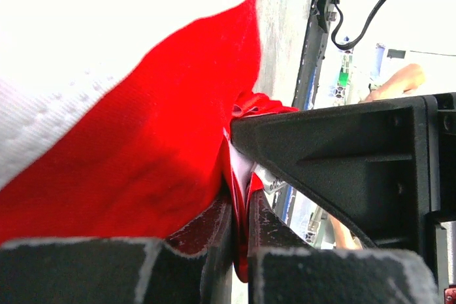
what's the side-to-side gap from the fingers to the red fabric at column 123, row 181 1.3 inches left
